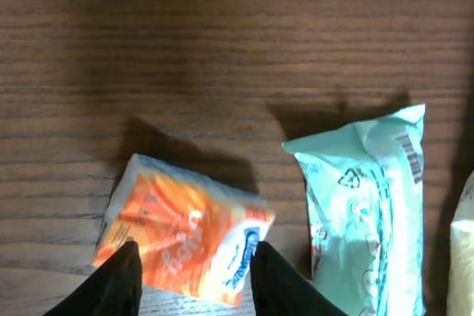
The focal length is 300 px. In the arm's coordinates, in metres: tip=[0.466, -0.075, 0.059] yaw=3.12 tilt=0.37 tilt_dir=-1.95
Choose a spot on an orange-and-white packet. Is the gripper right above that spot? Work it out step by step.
Orange-and-white packet: pixel (196, 222)
Where the gripper would land: (180, 222)
Offset right in the image ~ 0.007 m
Offset up in the image ~ -0.001 m
Image right, in the arm's axes = (cos(yaw), sin(yaw)) = (cos(3.12), sin(3.12)) = (-1.000, 0.022)
Image up, in the arm's axes = (-sin(yaw), cos(yaw)) = (-0.022, -1.000)
Move = offset right * image right + offset up * image up = 0.007 * (-1.000, 0.022) + (-0.001) * (-0.022, -1.000) = (-0.007, 0.001) m
New position = tip + move = (0.466, -0.075) + (-0.007, 0.001) = (0.459, -0.074) m
Distance to move = sqrt((-0.007)**2 + 0.001**2) = 0.007 m
Lined up (within 0.02 m)? 0.007 < 0.02, so yes
